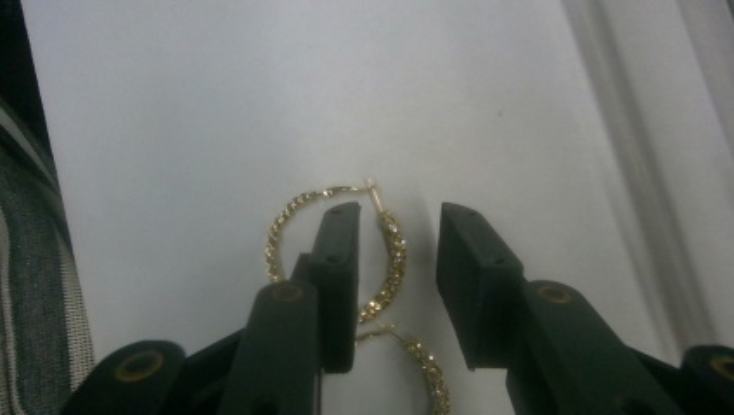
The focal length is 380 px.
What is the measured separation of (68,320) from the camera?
129mm

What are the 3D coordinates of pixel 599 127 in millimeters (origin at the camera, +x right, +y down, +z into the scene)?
(77, -27, 124)

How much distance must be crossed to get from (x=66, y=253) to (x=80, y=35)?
0.253 feet

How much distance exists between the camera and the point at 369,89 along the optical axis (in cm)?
12.4

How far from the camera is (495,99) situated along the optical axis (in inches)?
4.88

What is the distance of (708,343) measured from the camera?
119 millimetres

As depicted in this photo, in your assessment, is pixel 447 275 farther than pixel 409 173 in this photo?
No

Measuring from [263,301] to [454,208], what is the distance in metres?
0.050

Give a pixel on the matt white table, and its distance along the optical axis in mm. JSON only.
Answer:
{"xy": [215, 111], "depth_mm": 122}

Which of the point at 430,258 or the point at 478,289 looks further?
the point at 430,258

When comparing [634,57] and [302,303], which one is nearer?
[302,303]

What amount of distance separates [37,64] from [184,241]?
0.252 feet

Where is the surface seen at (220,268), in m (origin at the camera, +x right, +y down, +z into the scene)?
(-0.046, 0.019, 0.119)

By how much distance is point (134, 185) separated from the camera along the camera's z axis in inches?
4.73

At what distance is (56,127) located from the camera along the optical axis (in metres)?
0.121

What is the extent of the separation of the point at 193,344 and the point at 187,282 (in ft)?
0.064

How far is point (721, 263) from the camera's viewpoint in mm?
121

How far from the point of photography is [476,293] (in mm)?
70
